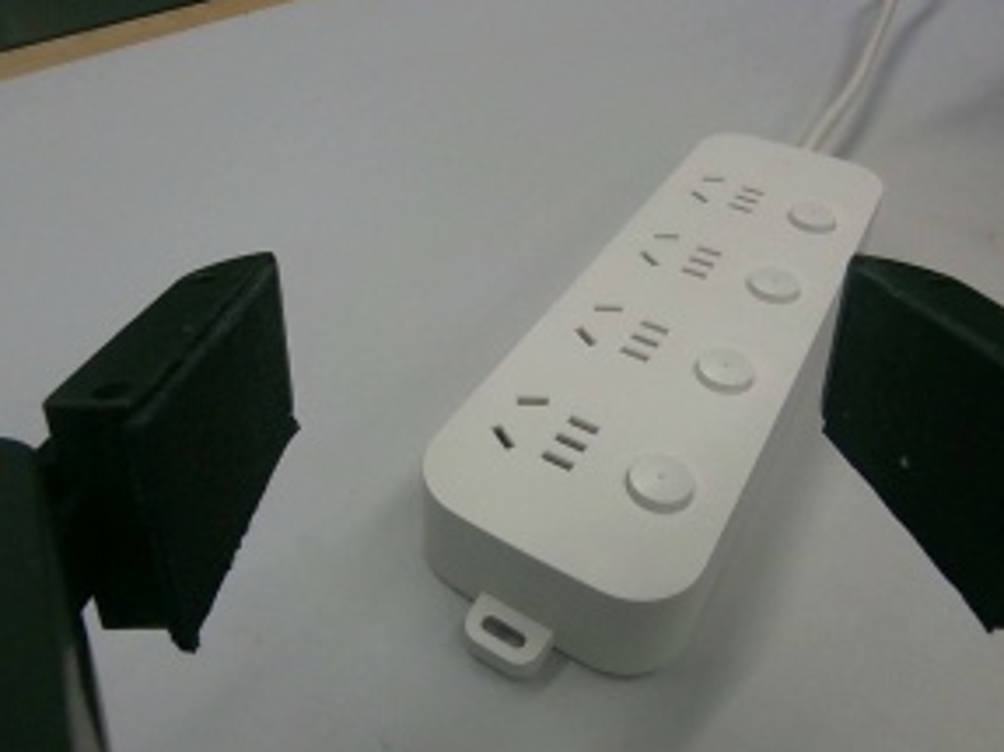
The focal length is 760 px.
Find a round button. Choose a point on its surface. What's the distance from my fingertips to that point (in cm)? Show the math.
Where the fingertips would meet: pixel (571, 349), depth ≈ 11.2 cm
Round button: pixel (659, 480), depth ≈ 16.9 cm
Forward = object depth − fingertip depth = 16.9 − 11.2 = 5.7 cm
Right of the fingertips ≈ 2.5 cm
Down from the fingertips ≈ 3.0 cm
Straight-line distance = √(forward² + right² + down²) = √(5.7² + 2.5² + 3.0²) = 6.9 cm
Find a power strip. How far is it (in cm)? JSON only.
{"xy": [599, 456], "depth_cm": 17.6}
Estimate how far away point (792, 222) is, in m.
0.249
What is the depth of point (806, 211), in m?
0.252
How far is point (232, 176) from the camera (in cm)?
33.4
